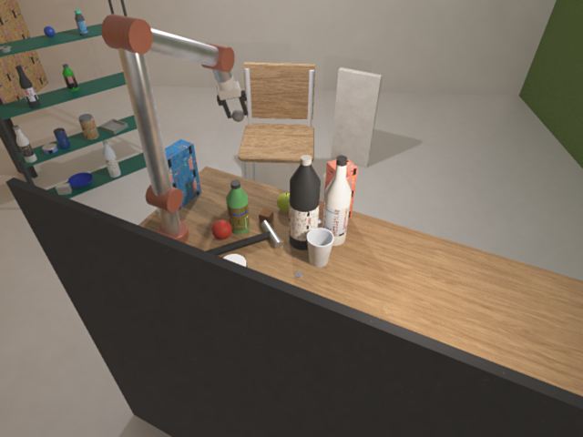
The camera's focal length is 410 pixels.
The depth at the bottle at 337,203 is 118.6 cm.
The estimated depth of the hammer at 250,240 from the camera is 128.1 cm.
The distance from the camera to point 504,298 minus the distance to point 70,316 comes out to -92.3 cm.
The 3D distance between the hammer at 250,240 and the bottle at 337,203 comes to 29.8 cm.
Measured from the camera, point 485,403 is 63.9 cm away.
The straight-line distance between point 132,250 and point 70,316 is 150.9 cm.
